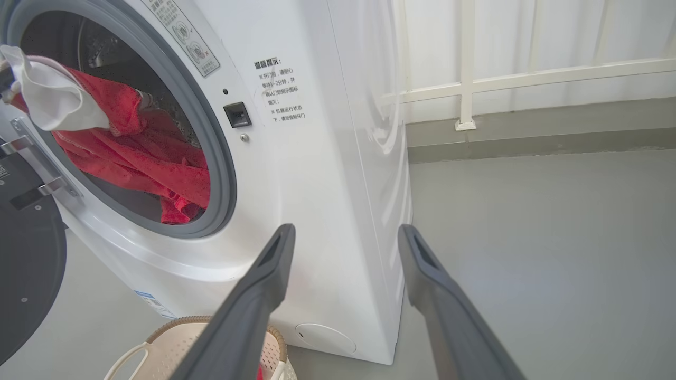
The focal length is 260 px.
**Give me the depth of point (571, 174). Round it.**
around 69 centimetres

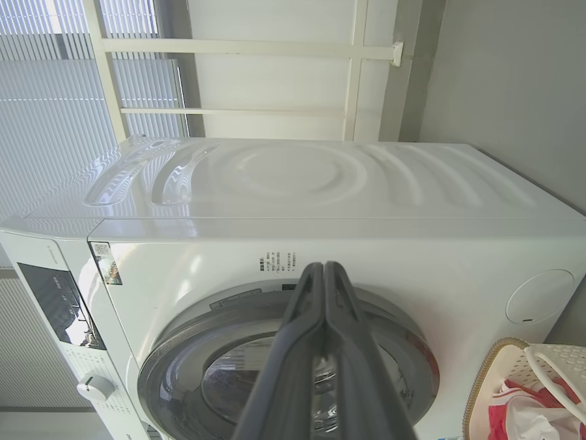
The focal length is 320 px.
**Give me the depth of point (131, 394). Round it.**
around 53 centimetres

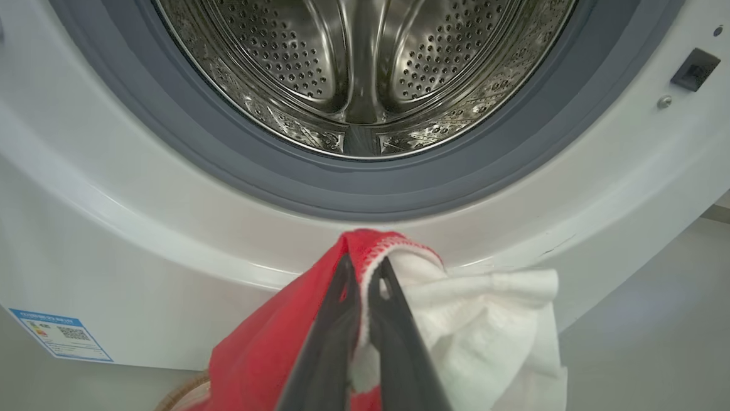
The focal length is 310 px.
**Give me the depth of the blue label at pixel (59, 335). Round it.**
around 29 centimetres

